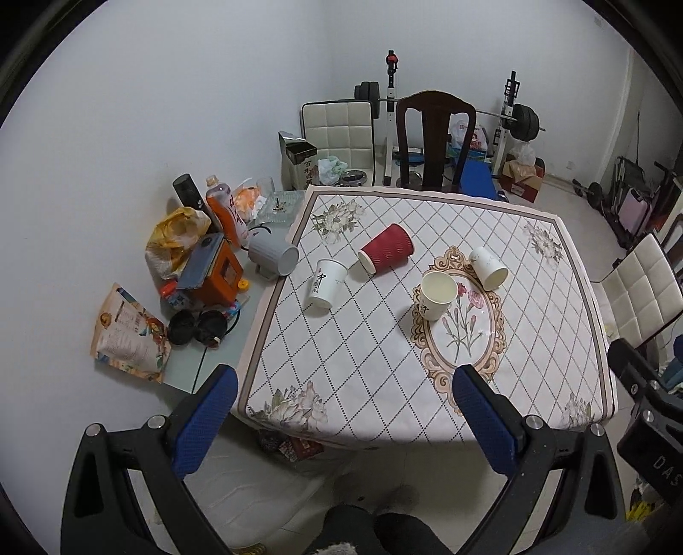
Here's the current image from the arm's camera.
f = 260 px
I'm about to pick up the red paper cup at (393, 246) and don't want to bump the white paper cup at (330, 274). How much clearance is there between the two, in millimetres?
approx. 45 mm

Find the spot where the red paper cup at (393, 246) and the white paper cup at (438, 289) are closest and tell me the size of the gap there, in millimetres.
approx. 92 mm

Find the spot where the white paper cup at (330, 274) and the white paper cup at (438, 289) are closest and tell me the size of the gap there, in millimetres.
approx. 155 mm

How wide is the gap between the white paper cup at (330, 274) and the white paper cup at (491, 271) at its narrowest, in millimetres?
approx. 285 mm

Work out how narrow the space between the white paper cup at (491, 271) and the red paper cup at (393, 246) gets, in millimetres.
approx. 138 mm

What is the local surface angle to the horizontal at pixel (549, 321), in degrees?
approx. 0°

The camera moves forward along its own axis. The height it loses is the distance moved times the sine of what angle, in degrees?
approx. 53°

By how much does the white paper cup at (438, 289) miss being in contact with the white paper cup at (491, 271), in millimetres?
approx. 97 mm

